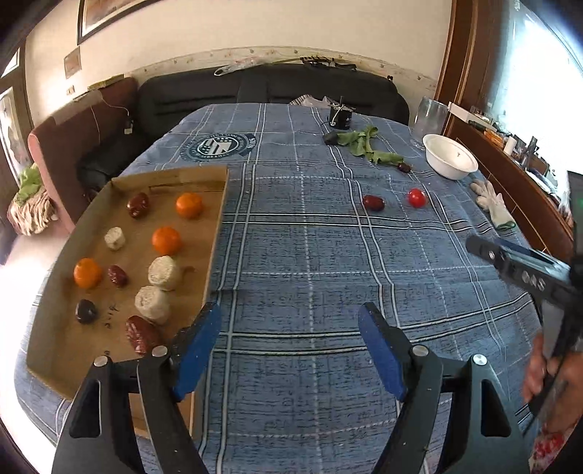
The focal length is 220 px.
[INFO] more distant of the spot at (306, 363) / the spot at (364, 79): the spot at (364, 79)
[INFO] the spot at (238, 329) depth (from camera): 18cm
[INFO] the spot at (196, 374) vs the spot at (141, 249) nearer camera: the spot at (196, 374)
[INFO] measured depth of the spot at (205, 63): 111cm
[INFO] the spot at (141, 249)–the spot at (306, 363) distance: 21cm
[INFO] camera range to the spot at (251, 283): 21cm
